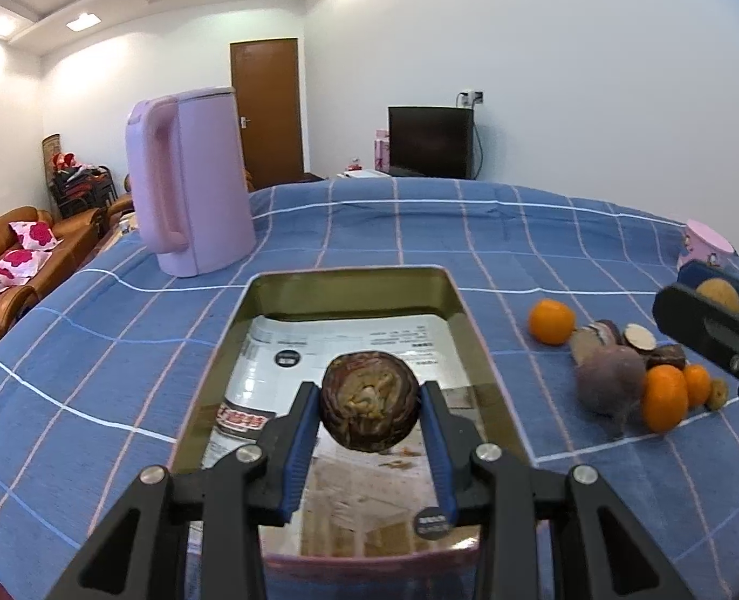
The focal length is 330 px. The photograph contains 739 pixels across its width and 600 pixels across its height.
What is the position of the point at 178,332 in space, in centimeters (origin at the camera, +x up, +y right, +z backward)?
(-2.8, -16.7, -25.3)

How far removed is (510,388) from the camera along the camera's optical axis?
20.0 centimetres

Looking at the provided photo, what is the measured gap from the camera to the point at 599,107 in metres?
0.902

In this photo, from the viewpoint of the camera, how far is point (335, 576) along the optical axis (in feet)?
0.292

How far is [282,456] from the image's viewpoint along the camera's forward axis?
78mm

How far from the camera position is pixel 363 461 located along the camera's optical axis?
16.0cm

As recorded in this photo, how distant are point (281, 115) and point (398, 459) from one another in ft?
14.705

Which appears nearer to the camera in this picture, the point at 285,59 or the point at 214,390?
the point at 214,390

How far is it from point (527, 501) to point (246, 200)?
42.1 cm

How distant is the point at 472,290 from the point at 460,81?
1783 mm

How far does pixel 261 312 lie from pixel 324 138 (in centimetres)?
378.0

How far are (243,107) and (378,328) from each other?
14.044 ft

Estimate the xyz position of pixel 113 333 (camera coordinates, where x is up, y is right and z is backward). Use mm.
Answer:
(-31, -248, -248)

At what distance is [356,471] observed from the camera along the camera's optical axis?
154 mm

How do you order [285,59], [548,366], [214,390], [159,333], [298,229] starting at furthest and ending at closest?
[285,59], [298,229], [159,333], [548,366], [214,390]

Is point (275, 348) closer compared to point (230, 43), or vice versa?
point (275, 348)

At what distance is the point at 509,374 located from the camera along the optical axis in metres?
0.212

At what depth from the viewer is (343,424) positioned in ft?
0.336

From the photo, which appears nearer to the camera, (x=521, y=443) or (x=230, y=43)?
(x=521, y=443)

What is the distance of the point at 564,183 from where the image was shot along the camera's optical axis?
1.203m

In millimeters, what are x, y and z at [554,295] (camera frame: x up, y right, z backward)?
(6, 189, -299)

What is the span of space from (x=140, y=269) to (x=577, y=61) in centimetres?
158.6

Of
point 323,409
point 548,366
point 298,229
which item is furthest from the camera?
point 298,229
